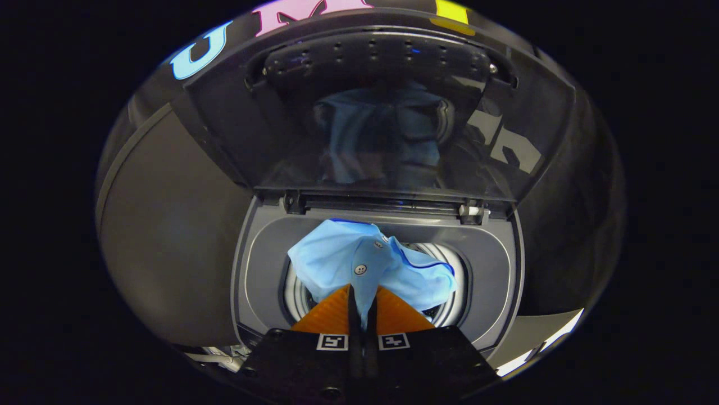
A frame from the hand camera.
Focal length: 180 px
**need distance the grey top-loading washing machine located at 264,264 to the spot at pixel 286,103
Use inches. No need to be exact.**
about 9in

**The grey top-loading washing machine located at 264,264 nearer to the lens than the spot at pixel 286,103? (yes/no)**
no

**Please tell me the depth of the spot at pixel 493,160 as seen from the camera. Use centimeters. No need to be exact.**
about 14cm

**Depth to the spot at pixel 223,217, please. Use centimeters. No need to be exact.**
about 20cm

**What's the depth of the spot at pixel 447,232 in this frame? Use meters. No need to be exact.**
about 0.21m

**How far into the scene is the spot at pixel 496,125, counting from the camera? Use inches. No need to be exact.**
about 4in

